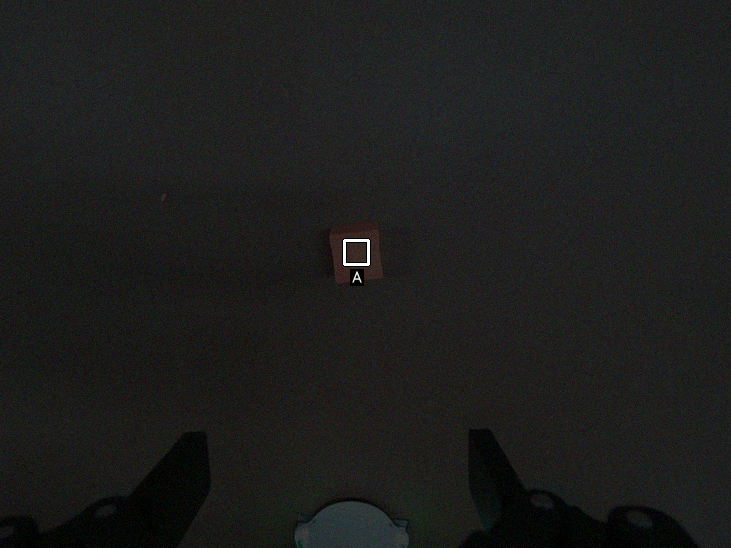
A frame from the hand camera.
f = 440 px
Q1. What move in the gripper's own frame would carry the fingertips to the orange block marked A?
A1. 0 cm right; 4 cm up; 38 cm forward

